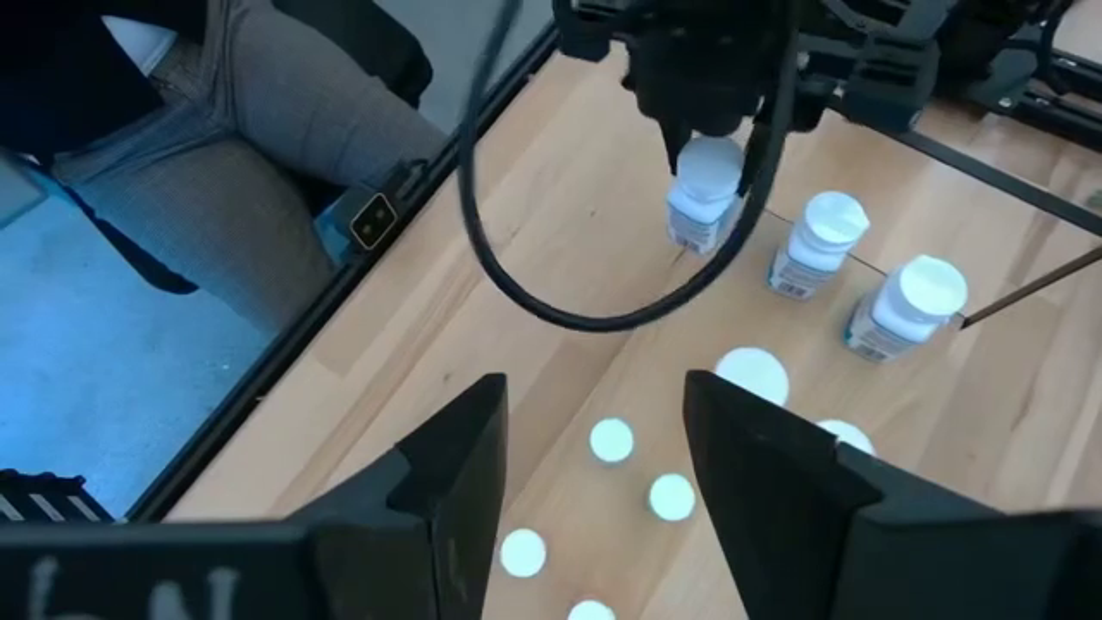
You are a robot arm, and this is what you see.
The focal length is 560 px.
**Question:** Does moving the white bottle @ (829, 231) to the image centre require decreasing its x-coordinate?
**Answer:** yes

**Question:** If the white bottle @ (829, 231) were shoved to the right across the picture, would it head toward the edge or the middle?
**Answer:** the edge

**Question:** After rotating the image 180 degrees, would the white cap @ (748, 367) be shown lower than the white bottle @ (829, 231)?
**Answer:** no

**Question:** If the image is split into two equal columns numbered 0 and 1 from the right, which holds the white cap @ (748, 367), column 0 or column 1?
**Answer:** column 0

